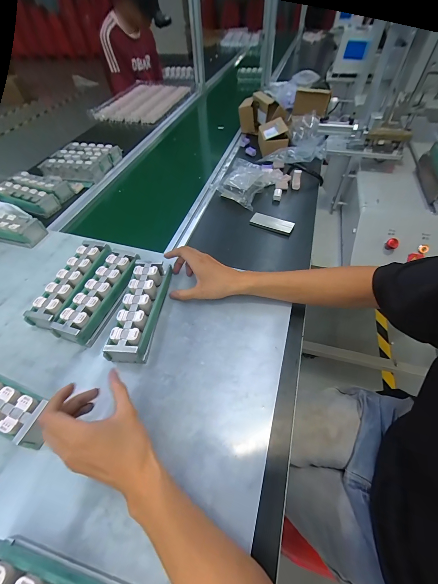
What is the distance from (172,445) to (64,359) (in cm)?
23.2

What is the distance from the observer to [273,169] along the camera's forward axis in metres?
0.791

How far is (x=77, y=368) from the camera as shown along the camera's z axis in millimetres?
401

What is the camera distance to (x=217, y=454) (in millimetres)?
323

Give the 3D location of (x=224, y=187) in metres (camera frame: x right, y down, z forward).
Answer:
(0.016, -0.293, 0.685)

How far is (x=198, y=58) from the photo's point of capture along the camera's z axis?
128.9 cm

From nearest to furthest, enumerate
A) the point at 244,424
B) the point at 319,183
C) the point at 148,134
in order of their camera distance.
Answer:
1. the point at 244,424
2. the point at 319,183
3. the point at 148,134

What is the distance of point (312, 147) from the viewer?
80.2 cm

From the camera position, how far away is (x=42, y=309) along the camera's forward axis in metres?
0.419

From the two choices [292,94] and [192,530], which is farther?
[292,94]

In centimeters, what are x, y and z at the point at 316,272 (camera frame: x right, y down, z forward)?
(16.7, -3.3, 42.0)

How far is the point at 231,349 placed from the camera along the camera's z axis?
0.410 meters

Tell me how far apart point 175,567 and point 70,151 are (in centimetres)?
109.3

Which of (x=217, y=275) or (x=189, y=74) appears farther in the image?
(x=189, y=74)

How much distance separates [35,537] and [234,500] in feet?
0.757

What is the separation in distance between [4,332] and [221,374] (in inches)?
16.04

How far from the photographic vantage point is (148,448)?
0.927 ft

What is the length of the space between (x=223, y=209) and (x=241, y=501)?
1.986 feet

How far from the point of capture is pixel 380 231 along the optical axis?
0.593 m

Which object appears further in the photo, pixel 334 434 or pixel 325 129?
pixel 325 129

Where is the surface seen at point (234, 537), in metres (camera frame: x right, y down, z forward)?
(0.016, 0.269, 0.269)

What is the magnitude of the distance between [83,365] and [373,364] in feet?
3.591

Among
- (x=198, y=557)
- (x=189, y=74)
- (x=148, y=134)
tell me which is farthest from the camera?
(x=189, y=74)
